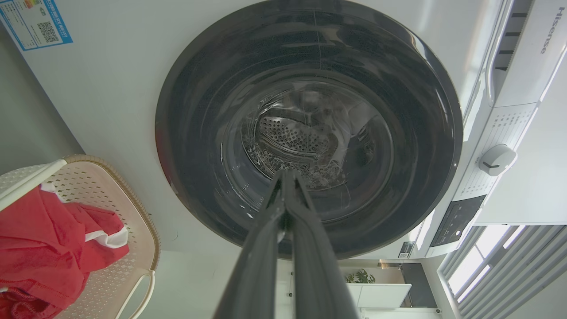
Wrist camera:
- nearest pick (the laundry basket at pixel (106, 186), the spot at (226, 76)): spot at (226, 76)
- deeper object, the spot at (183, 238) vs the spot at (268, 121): spot at (183, 238)
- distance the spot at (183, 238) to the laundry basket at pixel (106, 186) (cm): 23.9
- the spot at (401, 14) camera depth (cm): 26.0
